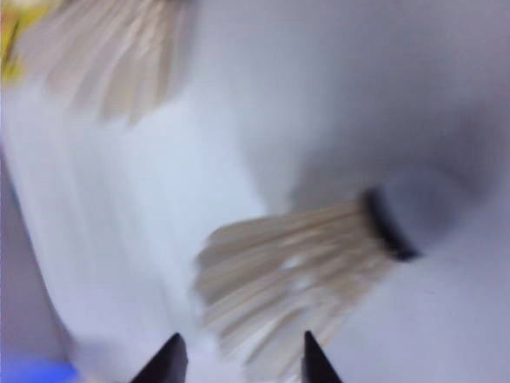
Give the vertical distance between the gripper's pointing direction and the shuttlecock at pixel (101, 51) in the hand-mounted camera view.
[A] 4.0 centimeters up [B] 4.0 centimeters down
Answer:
A
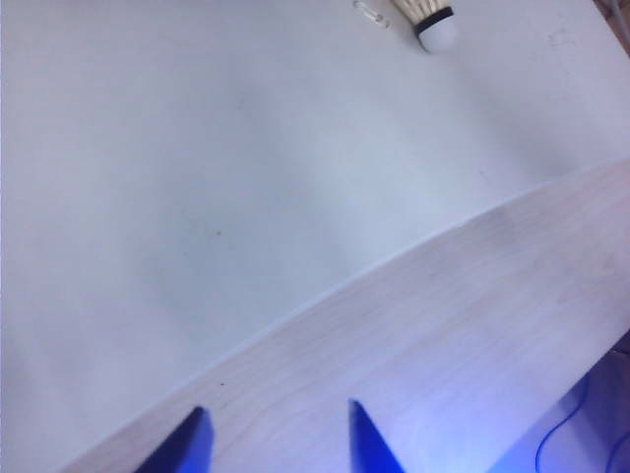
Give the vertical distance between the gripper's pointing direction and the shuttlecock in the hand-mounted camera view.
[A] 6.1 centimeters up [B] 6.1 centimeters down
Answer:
A
